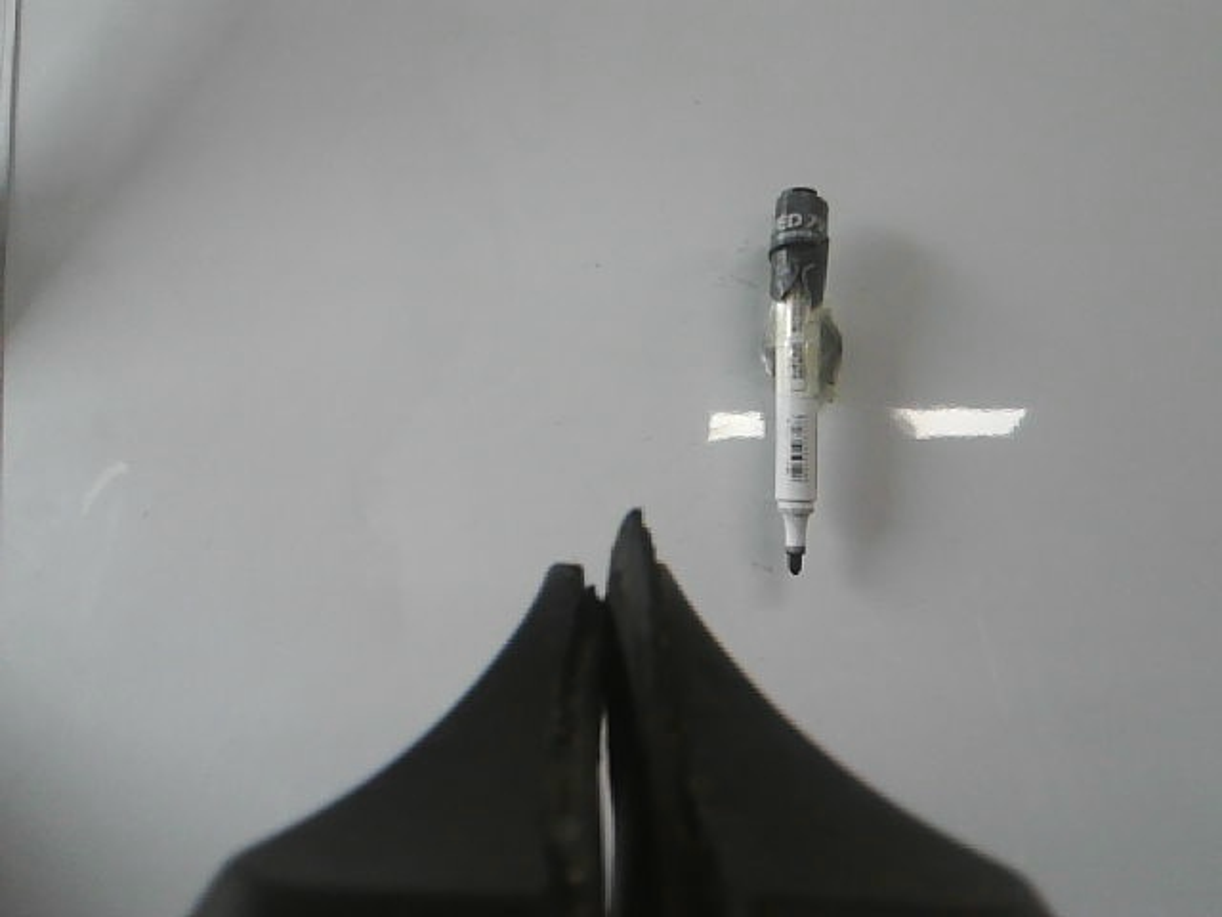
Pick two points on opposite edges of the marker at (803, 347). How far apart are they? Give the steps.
Physical span ~ 13.1 cm
Edge pixels: (803, 188), (803, 558)
Span in pixels = 558 - 188 = 370 px
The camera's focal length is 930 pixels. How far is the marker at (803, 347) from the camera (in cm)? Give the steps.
Distance = focal length * physical span / span in pixels = 930 * 13.1 / 370 = 32.9 cm
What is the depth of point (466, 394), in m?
0.360
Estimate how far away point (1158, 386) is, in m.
0.351
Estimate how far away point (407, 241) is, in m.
0.369
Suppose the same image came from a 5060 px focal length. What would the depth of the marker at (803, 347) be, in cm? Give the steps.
Distance = focal length * physical span / span in pixels = 5060 * 13.1 / 370 = 179.2 cm
